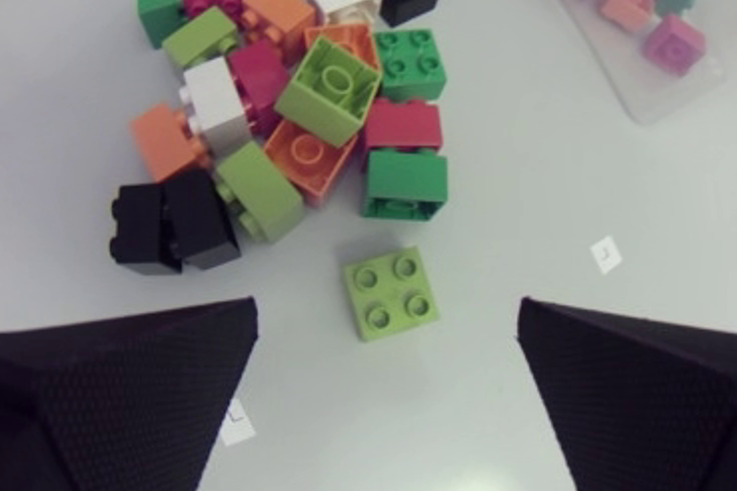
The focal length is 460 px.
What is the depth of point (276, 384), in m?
0.174
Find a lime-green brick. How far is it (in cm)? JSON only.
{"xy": [386, 282], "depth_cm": 17.6}
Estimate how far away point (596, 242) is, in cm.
21.7
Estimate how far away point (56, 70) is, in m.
0.200
